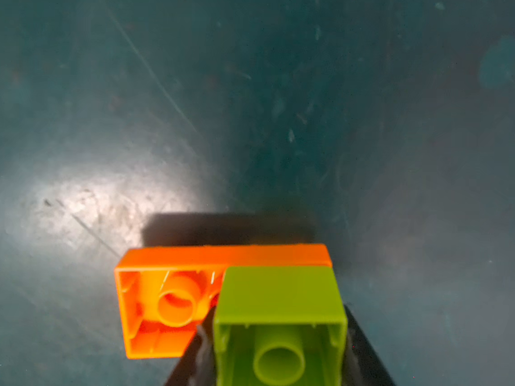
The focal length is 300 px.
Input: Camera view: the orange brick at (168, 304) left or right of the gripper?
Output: left
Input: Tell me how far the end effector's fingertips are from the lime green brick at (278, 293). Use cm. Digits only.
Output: 2.1
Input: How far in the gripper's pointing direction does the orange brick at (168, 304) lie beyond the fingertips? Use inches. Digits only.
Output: 0.2
